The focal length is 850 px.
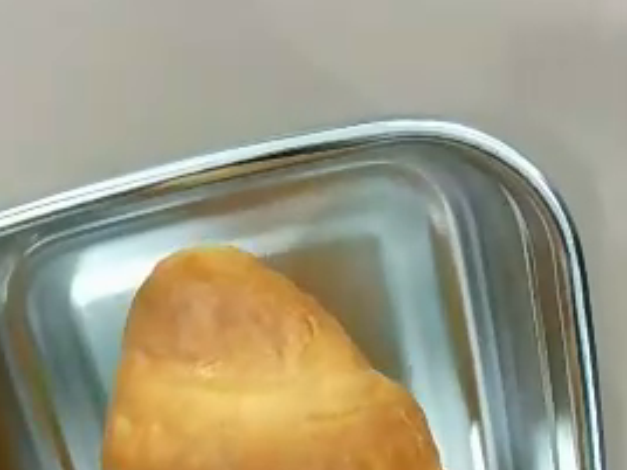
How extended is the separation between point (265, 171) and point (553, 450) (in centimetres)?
9.5

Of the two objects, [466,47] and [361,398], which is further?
[466,47]

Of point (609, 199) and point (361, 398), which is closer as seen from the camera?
point (361, 398)

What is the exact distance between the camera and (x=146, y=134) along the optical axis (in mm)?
186

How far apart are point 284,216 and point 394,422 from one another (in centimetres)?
8.5

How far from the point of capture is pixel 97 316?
190mm

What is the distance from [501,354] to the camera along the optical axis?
19.5 cm

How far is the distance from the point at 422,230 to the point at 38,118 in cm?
9.0

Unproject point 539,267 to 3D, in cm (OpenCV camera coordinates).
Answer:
(5.2, 0.7, 18.9)

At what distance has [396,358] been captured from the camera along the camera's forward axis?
0.640 feet

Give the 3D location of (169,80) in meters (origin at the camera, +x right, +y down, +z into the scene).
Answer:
(-0.031, -0.035, 0.184)

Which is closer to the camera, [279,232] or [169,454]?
[169,454]

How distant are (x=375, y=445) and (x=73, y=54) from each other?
0.12 metres

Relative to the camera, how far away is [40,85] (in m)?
0.18

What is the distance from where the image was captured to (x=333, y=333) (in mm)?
114

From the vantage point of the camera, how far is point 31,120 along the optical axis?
7.25 inches

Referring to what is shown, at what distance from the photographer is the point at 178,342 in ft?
0.36

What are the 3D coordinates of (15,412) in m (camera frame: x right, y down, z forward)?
(-0.071, 0.041, 0.189)

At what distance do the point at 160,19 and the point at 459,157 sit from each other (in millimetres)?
72

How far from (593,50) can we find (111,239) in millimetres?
117

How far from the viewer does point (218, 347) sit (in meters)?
0.11
